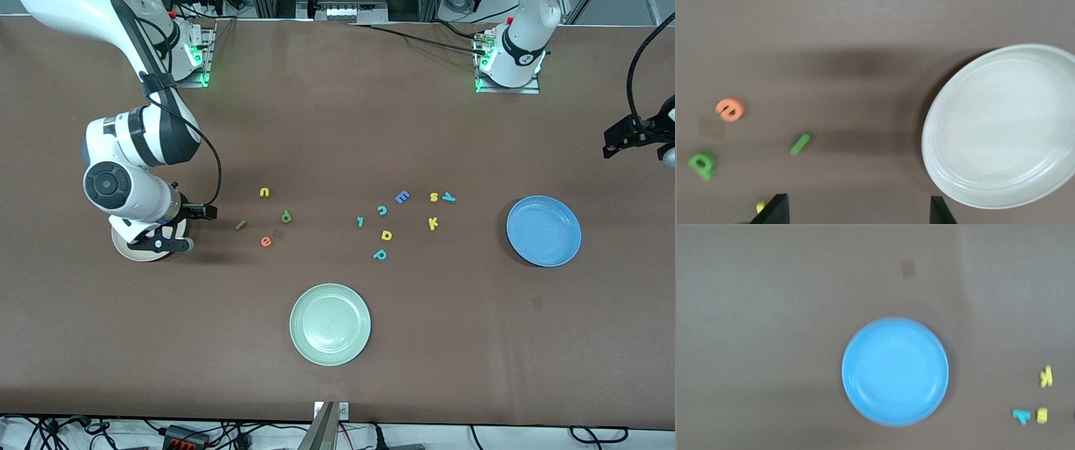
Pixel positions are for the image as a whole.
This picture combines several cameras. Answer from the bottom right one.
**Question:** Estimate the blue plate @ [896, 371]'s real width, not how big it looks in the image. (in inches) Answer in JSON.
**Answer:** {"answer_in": 7.8}

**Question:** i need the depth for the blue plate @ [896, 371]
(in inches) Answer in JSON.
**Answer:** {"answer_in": 22.0}

